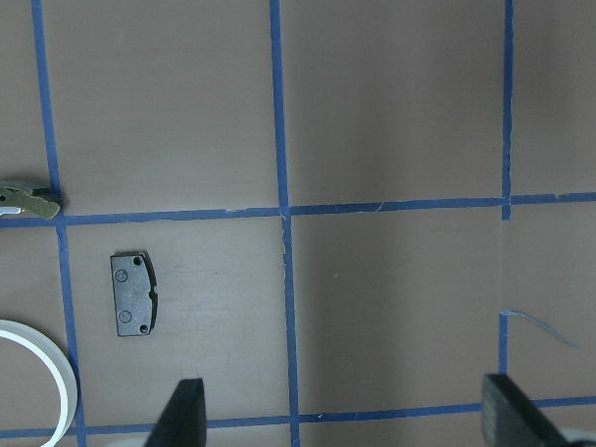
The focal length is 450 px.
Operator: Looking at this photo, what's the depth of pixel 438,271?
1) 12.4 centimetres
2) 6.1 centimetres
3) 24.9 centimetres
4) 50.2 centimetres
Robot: 4)
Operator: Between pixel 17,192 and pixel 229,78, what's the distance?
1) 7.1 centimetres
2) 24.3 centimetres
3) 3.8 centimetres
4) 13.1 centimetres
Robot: 2)
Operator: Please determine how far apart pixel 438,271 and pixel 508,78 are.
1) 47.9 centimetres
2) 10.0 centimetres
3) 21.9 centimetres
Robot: 3)
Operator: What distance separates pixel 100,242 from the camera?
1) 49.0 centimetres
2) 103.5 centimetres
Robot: 1)
